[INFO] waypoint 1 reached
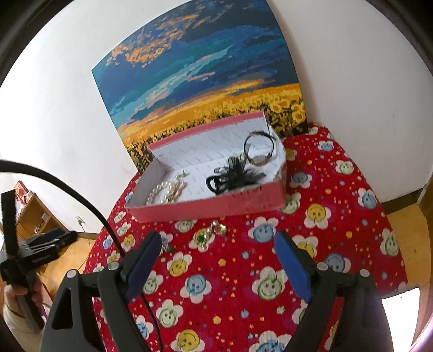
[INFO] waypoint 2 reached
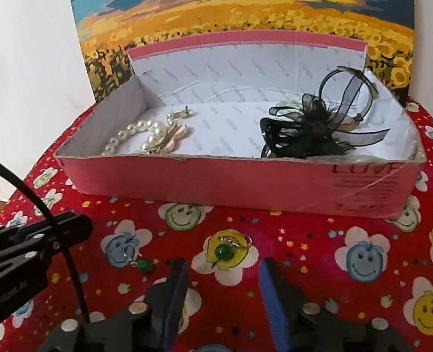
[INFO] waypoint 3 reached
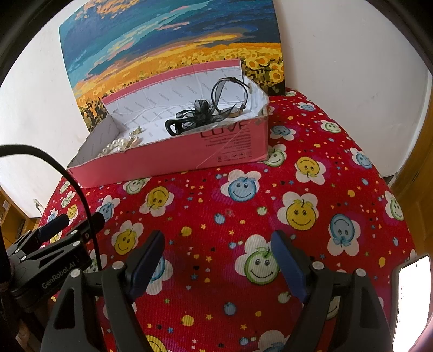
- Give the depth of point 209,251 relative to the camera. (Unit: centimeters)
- 12.1 centimetres
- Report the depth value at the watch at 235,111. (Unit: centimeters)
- 24.0 centimetres
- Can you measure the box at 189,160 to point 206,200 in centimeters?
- 4.6 centimetres
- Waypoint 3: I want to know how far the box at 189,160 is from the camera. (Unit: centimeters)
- 16.7 centimetres
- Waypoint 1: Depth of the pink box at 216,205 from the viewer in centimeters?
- 22.3 centimetres
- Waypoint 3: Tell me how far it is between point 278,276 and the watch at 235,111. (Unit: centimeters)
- 23.0 centimetres
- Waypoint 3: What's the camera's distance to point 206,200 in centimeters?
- 15.3 centimetres
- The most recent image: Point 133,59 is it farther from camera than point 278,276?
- yes
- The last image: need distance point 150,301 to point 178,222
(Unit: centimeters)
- 7.3 centimetres
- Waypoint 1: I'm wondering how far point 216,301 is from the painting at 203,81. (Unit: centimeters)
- 39.0 centimetres
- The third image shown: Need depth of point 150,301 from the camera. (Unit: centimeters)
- 9.8 centimetres
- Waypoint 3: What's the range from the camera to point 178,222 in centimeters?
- 14.3 centimetres
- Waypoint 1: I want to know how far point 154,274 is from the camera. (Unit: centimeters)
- 20.9 centimetres
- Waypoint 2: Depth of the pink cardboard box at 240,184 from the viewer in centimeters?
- 13.9 centimetres
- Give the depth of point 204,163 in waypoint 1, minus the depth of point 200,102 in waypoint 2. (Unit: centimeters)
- 8.7 centimetres
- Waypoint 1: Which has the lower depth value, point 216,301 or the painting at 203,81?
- point 216,301
